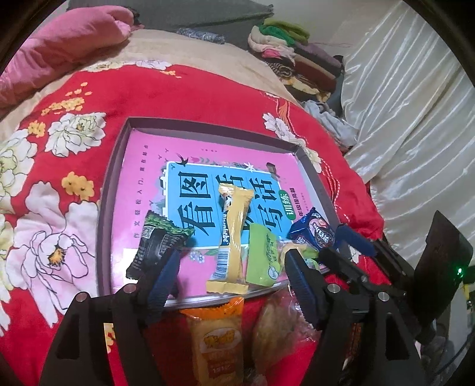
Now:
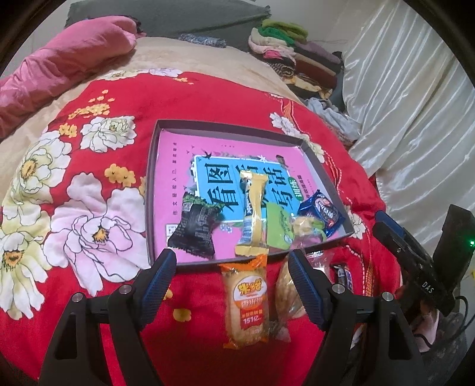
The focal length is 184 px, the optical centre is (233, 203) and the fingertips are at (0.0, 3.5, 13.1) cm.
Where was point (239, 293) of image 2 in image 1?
[206, 345]
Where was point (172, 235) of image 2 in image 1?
[129, 266]
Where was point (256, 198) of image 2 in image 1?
[237, 220]
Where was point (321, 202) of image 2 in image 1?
[317, 224]
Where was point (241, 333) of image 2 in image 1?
[210, 381]
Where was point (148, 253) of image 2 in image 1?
[100, 287]
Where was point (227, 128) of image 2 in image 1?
[211, 129]
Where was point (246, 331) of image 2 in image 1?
[216, 379]
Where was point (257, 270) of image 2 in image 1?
[229, 320]
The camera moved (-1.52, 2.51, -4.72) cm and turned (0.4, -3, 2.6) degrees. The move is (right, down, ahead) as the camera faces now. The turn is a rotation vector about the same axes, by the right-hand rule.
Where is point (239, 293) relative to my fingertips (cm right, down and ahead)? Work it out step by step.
In image 1: (206, 345)
Lens distortion: too large to triangulate
Estimated depth ≈ 15.1 cm
Right of the camera ≈ 0.5 cm
Down from the camera ≈ 8.1 cm
Offset = (right, down, depth) − fingertips = (0.5, 8.1, 15.1) − (0.0, 3.5, 13.1) = (0.5, 4.6, 2.0) cm
Would closing now pinch that exact spot? no
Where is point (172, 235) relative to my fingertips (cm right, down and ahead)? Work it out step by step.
In image 1: (129, 266)
Lens distortion: too large to triangulate
Estimated depth ≈ 18.5 cm
Right of the camera ≈ -6.5 cm
Down from the camera ≈ 3.4 cm
Offset = (right, down, depth) − fingertips = (-6.5, 3.4, 18.5) − (0.0, 3.5, 13.1) = (-6.5, -0.1, 5.4) cm
Would closing now pinch that exact spot? no
